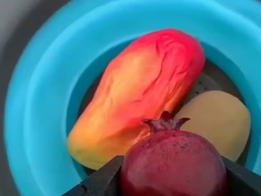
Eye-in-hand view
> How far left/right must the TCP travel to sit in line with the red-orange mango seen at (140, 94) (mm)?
15 mm to the left, more or less.
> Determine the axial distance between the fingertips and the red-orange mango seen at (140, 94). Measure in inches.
1.5 in from the fingertips.
